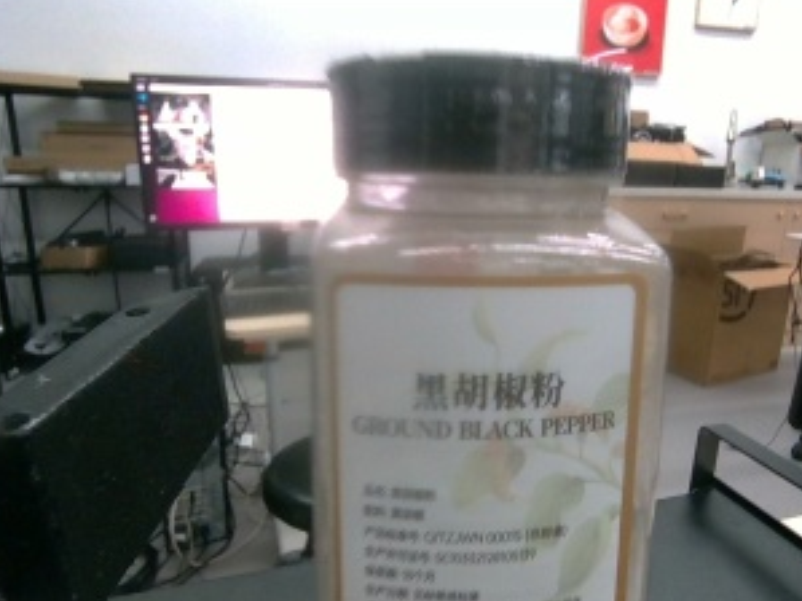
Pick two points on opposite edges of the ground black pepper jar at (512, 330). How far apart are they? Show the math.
True size ≈ 6.5 cm
Edges: (315, 330), (666, 330)
Size in pixels = 666 − 315 = 351 px
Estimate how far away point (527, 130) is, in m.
0.100
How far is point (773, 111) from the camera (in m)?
3.281
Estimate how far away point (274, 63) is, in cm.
260.8
